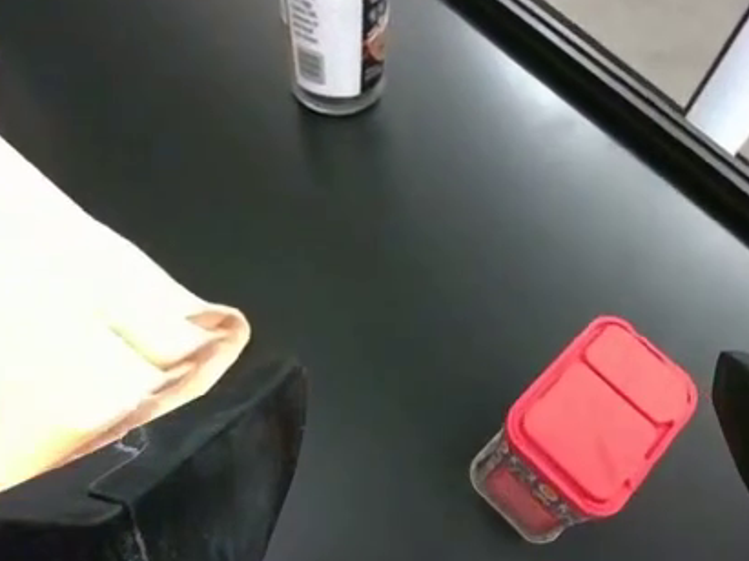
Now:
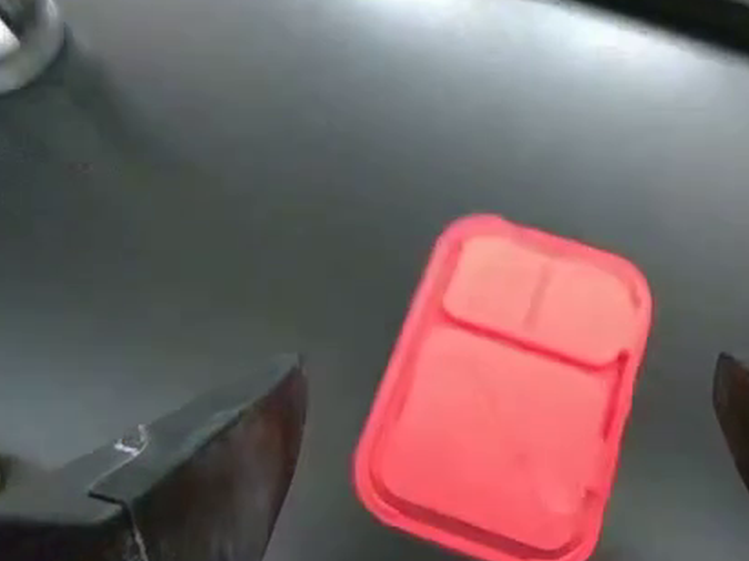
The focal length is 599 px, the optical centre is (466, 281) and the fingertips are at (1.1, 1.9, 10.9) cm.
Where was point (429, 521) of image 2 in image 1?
[537, 453]
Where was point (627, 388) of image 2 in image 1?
[668, 440]
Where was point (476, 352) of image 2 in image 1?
[595, 384]
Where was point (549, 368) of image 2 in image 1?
[629, 410]
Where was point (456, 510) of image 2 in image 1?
[555, 454]
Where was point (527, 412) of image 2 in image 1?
[610, 425]
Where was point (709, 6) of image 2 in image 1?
out of view
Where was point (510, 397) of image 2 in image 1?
[605, 413]
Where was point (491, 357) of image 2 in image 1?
[601, 390]
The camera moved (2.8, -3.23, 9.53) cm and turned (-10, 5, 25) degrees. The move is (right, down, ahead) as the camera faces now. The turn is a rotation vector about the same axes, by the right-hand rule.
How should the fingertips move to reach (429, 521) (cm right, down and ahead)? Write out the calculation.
In image 1: (537, 453)
Lens distortion: small
Without the rotation = (537, 453) rotated by (10, -5, -25) degrees = (526, 313)
Disparity in y = 313 - 521 = -208 px
Pixels from centre = 313 - 281 = 32 px
Depth = (focal length * move down - pixels from centre * move ahead) / disparity = (599 * (-3.23) - 32 * 9.53) / (-208) = (-1934.77 - 304.96) / (-208) = -2239.73 / (-208) = 10.8 cm
Right of the camera = (x - centre x) * depth / focal length = (429 - 466) * 10.8 / 599 = -0.7 cm
Down from the camera = (y - centre y) * depth / focal length = (521 - 281) * 10.8 / 599 = 4.3 cm
Offset = (right, down, depth) - fingertips = (-0.7, 4.3, 10.8) - (1.1, 1.9, 10.9) = (-1.8, 2.4, -0.1) cm
If I closed now, would that point be between the fingertips? no
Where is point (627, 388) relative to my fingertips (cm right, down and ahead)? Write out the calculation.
In image 1: (668, 440)
Lens distortion: small
Without the rotation = (668, 440) rotated by (10, -5, -25) degrees = (633, 249)
Disparity in y = 249 - 388 = -139 px
Pixels from centre = 249 - 281 = -32 px
Depth = (focal length * move down - pixels from centre * move ahead) / disparity = (599 * (-3.23) - (-32) * 9.53) / (-139) = (-1934.77 - (-304.96)) / (-139) = -1629.81 / (-139) = 11.7 cm
Right of the camera = (x - centre x) * depth / focal length = (627 - 466) * 11.7 / 599 = 3.1 cm
Down from the camera = (y - centre y) * depth / focal length = (388 - 281) * 11.7 / 599 = 2.1 cm
Offset = (right, down, depth) - fingertips = (3.1, 2.1, 11.7) - (1.1, 1.9, 10.9) = (2.0, 0.2, 0.8) cm
If I closed now, would that point be between the fingertips? maybe
